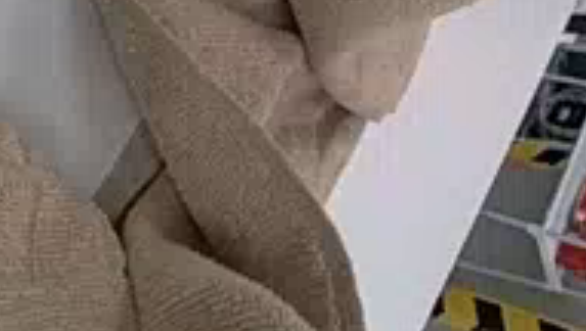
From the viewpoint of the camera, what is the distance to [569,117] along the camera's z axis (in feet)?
8.572

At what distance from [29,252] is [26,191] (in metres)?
0.020

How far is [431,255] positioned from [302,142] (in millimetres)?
222

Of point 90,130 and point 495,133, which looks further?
point 495,133

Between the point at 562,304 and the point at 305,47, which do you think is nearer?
the point at 305,47

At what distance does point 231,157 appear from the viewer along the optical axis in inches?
9.48

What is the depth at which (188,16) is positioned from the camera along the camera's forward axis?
245 mm

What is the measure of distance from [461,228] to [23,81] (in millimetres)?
396

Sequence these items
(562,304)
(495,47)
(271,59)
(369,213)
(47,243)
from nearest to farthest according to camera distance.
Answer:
(47,243) → (271,59) → (369,213) → (495,47) → (562,304)

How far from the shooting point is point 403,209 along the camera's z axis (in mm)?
464

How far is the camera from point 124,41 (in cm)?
23.7

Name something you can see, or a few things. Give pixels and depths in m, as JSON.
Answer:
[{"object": "towel", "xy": [23, 289], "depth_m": 0.208}]

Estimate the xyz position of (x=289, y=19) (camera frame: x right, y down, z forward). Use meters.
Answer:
(-0.002, -0.062, 0.283)

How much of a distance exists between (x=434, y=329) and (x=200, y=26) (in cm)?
232.8

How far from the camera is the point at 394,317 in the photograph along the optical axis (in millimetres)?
477

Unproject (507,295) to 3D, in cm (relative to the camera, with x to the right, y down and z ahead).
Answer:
(64.2, 39.1, 223.7)

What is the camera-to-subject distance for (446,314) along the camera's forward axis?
91.07 inches

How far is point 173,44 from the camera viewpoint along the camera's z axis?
23.4cm
